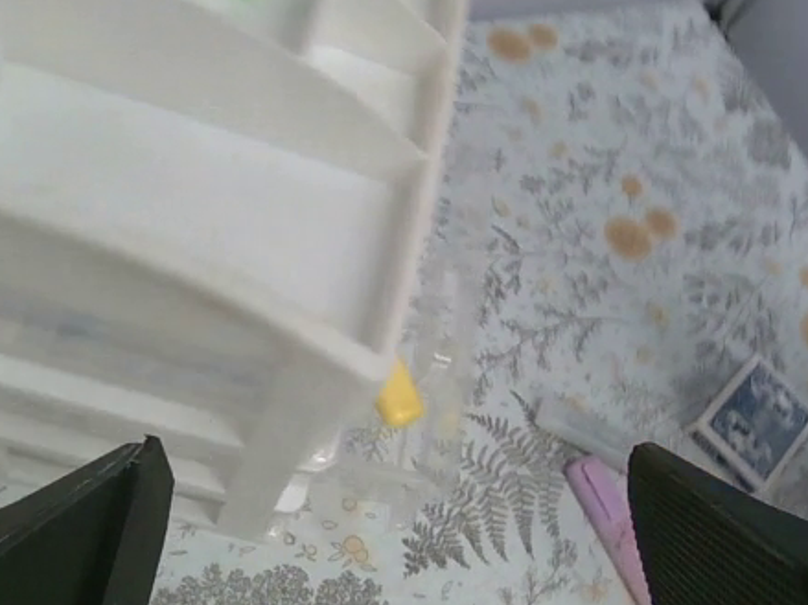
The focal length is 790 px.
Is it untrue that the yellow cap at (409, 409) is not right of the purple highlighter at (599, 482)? no
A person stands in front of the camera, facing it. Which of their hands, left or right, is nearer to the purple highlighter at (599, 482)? left
